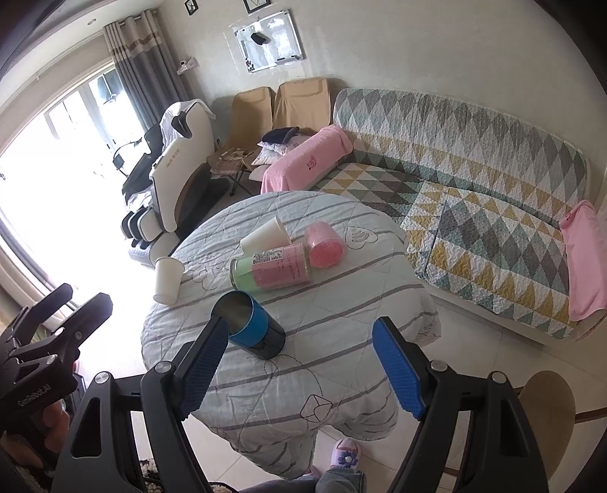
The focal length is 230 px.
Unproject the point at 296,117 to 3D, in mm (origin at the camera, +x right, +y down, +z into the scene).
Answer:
(-18, -1051, 1503)

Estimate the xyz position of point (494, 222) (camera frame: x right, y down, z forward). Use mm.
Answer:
(881, -172, 775)

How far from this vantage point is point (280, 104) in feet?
4.952

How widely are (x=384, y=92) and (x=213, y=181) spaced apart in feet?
5.608

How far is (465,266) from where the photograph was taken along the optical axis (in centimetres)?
70.8

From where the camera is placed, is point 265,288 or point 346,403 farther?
point 265,288

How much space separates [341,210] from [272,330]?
0.318m

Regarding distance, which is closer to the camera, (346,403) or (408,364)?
(408,364)

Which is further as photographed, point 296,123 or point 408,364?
point 296,123

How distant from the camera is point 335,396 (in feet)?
0.906

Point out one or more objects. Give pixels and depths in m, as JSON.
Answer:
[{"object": "blue cup", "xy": [252, 325], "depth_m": 0.263}]

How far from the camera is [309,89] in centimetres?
130.1

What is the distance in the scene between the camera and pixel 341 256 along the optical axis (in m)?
0.425

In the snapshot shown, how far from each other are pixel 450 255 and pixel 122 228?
2344 millimetres

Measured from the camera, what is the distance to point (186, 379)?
73 mm

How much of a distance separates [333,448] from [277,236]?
0.855 metres

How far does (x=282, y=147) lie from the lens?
140.7 centimetres

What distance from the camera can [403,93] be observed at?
96.3 centimetres
